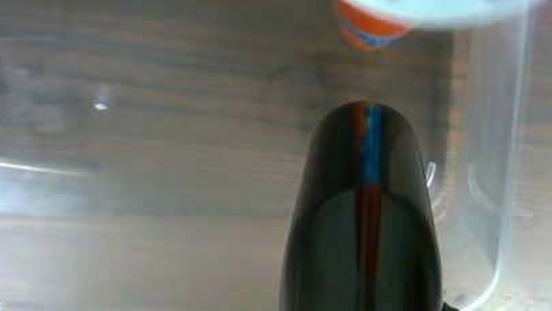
### Tell me: the spot at pixel (521,21) or the spot at pixel (164,33), which is nearer the camera?
spot at pixel (521,21)

### What depth would a depth sensor at the camera report for the spot at pixel (187,48) (mm)?
192

### How far from the camera would you say the spot at pixel (528,171) is (mm)?
174

### what depth is the spot at pixel (242,227) at
Answer in mm.
205

### Find the distance between the spot at pixel (190,129) and the camera. Answer in mm.
199

